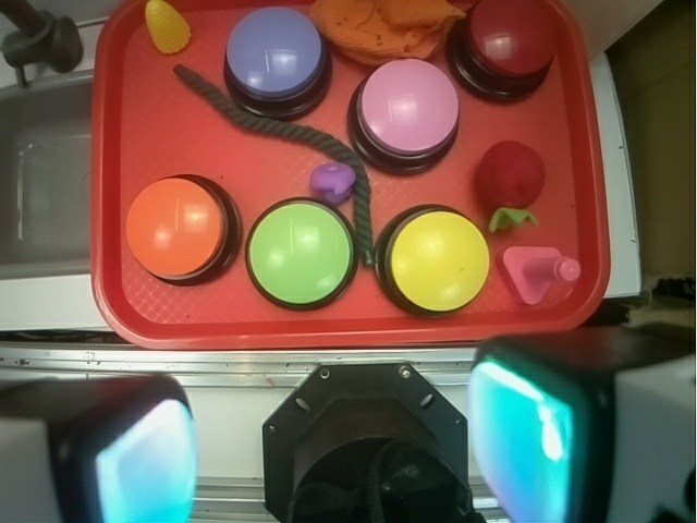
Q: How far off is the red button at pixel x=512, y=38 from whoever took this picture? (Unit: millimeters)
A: 253 millimeters
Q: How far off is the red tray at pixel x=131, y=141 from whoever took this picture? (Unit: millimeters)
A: 291 millimeters
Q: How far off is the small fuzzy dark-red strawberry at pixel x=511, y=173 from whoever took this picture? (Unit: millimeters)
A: 244 millimeters
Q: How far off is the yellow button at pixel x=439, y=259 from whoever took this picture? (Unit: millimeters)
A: 248 millimeters
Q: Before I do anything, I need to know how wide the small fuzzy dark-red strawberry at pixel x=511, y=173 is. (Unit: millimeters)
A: 48 millimeters
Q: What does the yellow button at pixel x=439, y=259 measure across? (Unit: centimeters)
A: 7.1 centimeters
